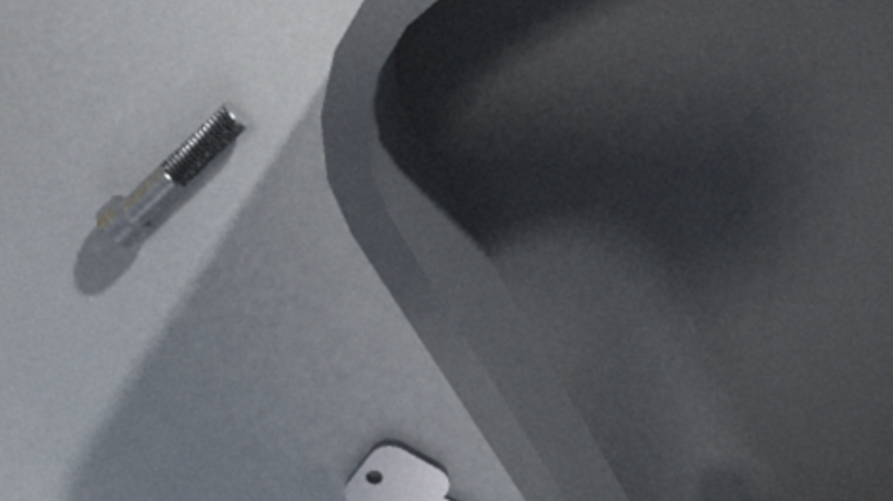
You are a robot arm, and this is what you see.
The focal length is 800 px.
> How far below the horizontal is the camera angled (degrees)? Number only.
69
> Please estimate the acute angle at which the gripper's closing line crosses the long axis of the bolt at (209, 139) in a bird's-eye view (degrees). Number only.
40
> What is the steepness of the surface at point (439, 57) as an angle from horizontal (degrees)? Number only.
0
